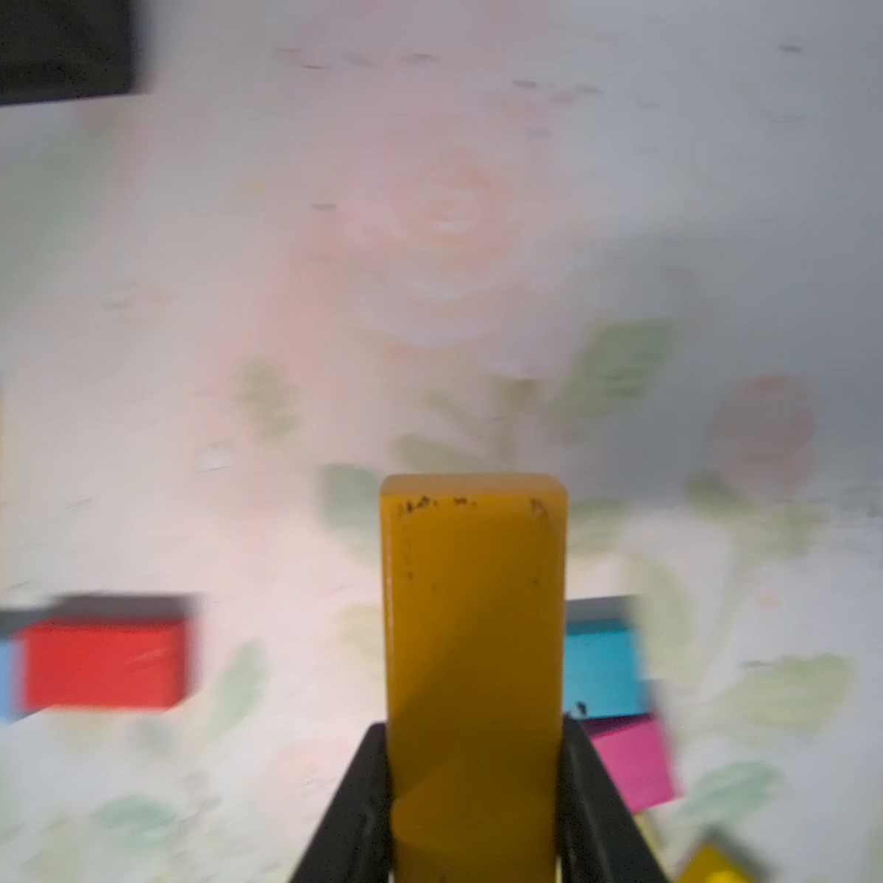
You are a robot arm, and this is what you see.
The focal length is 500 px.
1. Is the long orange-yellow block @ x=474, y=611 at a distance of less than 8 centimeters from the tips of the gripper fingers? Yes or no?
Yes.
